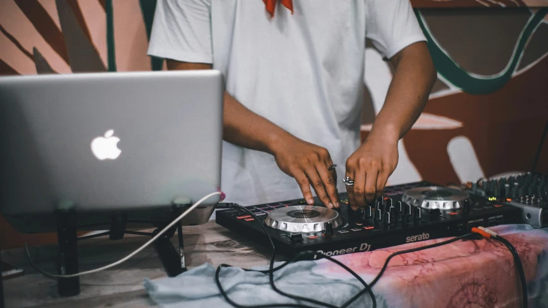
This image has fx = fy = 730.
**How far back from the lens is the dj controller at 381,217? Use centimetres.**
108.9 centimetres.

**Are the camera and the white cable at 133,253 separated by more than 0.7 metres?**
Yes.

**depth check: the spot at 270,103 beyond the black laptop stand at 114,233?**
Yes.

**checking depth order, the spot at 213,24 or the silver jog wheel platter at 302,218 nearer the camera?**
The silver jog wheel platter at 302,218.

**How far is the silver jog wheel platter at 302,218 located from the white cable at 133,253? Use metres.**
0.253 metres.

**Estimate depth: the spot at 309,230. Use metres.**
1.038 metres.

